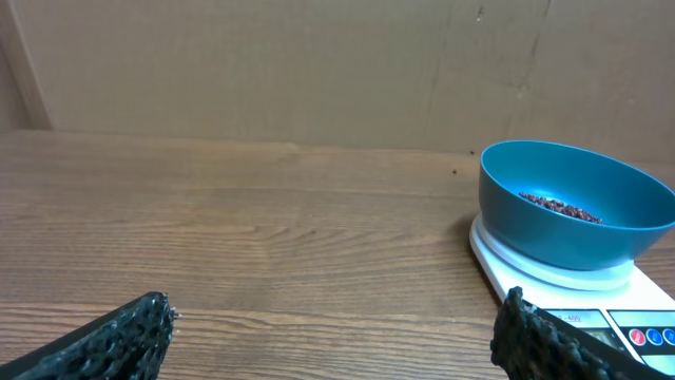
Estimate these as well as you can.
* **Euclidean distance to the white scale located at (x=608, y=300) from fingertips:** 317 millimeters
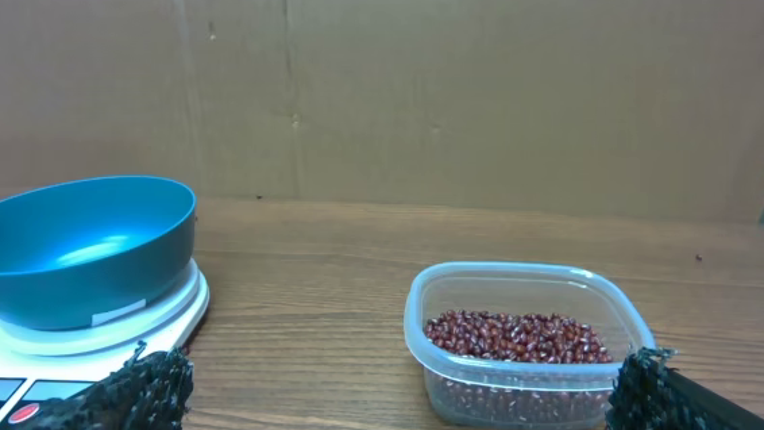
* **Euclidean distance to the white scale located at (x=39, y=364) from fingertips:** 342 millimeters
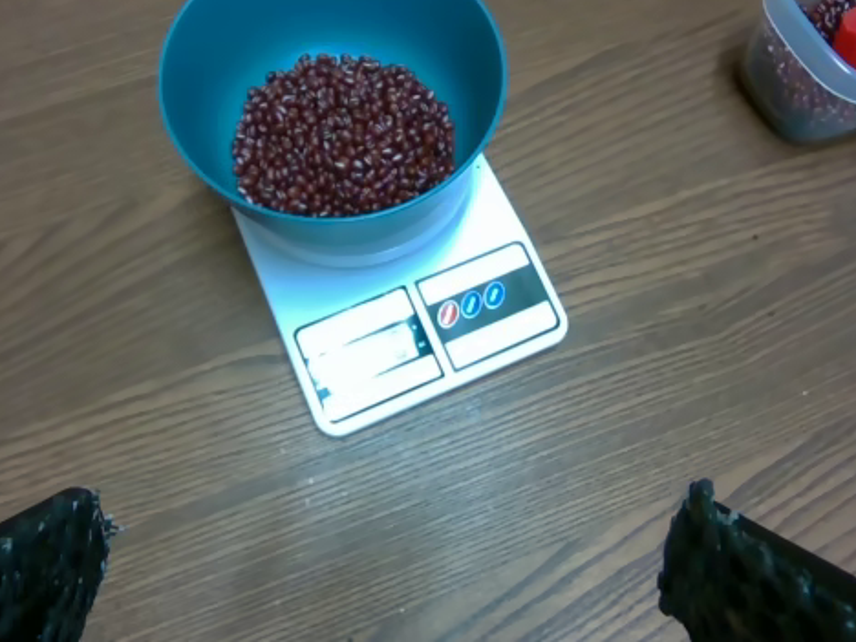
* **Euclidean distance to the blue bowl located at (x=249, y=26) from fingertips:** 310 millimeters
